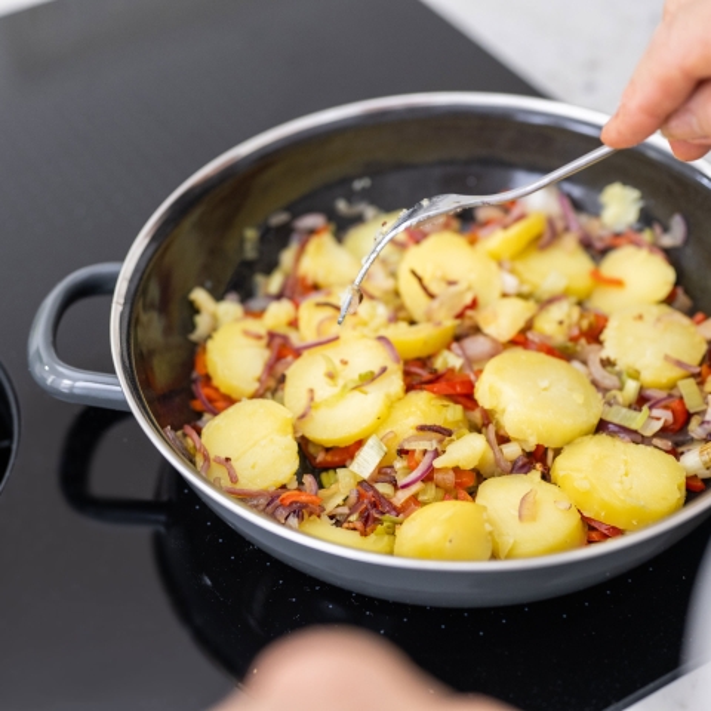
What is the length of the boiled potato slice at [619, 480] at its widest or tallest, whichever is longer? Reply in plain English. About 5.2 centimeters.
In this picture, how far from the camera is the boiled potato slice at [619, 480]? Reply in plain English. Depth: 49.4 centimeters.
Guess how far the metal spoon at [454, 208] is from the lens. Reply in plain English. Estimated at 52.5 centimeters.
